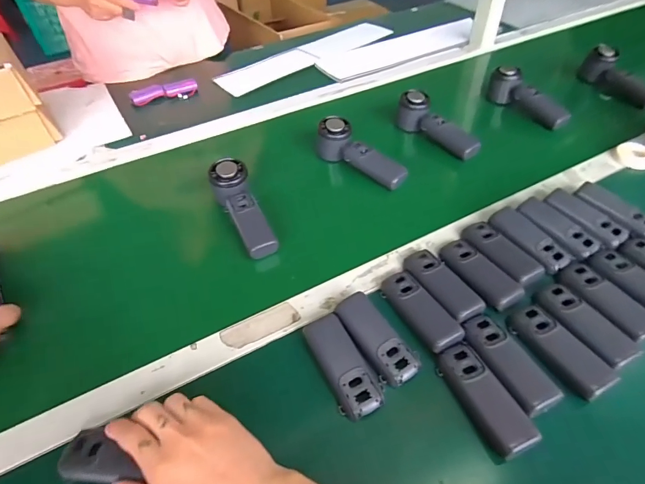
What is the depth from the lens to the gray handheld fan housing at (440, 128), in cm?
65.1
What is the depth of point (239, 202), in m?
0.520
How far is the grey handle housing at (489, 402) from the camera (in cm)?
36.6
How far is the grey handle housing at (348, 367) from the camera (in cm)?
39.2
